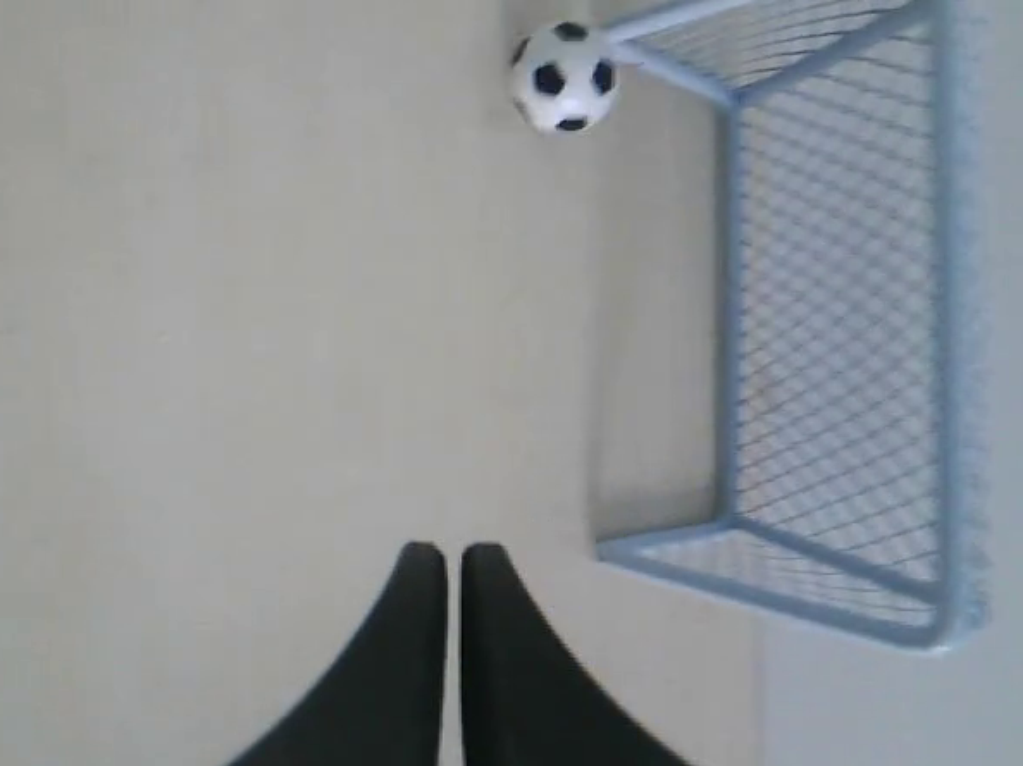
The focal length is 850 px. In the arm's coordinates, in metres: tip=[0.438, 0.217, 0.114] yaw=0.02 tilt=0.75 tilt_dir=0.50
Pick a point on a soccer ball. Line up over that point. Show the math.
Soccer ball: at (562, 67)
Where the gripper would land: (140, 483)
Offset right in the picture: about 0.138 m
Offset up in the picture: about 0.133 m
Picture right, in the arm's axes = (cos(yaw), sin(yaw)) = (cos(0.02), sin(0.02)) = (1.000, 0.020)
Picture up, in the arm's axes = (-sin(yaw), cos(yaw)) = (-0.020, 1.000)
Move = offset right * picture right + offset up * picture up = 0.138 * (1.000, 0.020) + 0.133 * (-0.020, 1.000) = (0.135, 0.136) m
Target = tip + move = (0.438, 0.217) + (0.135, 0.136) = (0.573, 0.353) m
Distance to move = sqrt(0.135^2 + 0.136^2) = 0.192 m
Lined up before moving (within 0.02 m)? 0.192 >= 0.02, so no
